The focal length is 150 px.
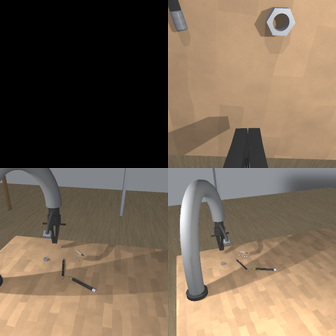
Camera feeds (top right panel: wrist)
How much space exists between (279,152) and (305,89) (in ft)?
0.381

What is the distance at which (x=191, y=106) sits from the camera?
16.6 cm

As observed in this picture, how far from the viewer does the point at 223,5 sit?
114mm

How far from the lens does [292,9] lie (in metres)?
0.115

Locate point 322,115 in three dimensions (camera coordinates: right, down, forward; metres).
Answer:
(0.088, 0.039, 0.177)

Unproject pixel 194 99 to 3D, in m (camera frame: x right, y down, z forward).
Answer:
(-0.062, 0.017, 0.161)

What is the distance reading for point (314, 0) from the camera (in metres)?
0.111

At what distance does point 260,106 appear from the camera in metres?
0.168

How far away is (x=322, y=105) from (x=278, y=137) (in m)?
0.073

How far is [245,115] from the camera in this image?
0.175m

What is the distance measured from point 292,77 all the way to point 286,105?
3.7 centimetres

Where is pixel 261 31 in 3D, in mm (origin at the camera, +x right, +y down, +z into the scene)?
(8, -44, 124)

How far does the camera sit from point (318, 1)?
0.112 m

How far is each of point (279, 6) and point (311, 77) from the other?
76 millimetres

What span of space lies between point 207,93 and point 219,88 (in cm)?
1.4

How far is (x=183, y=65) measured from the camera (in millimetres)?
140

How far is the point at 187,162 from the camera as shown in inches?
59.66
